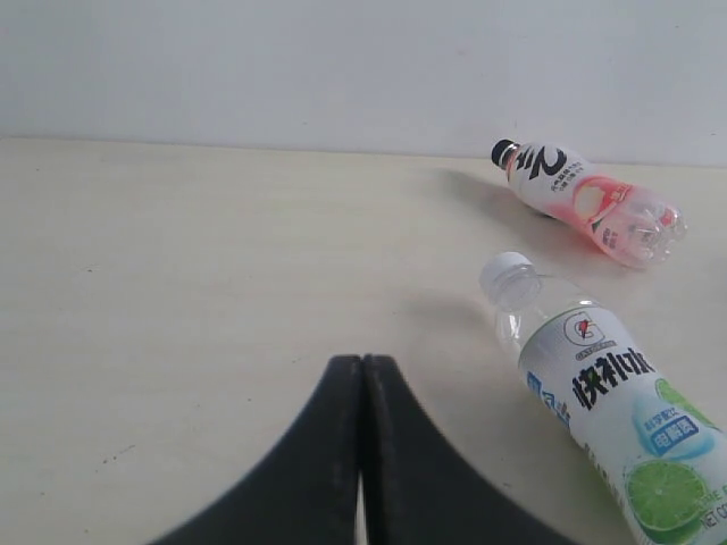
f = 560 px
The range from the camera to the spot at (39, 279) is 42.6cm.
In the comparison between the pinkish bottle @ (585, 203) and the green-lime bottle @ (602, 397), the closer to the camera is the green-lime bottle.
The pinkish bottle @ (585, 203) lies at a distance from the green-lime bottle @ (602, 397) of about 27.6cm.
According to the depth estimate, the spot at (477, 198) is 59.7cm from the camera.
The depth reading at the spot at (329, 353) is 38.0cm.
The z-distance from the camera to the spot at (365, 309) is 42.3cm.
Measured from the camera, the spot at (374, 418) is 9.1cm away.
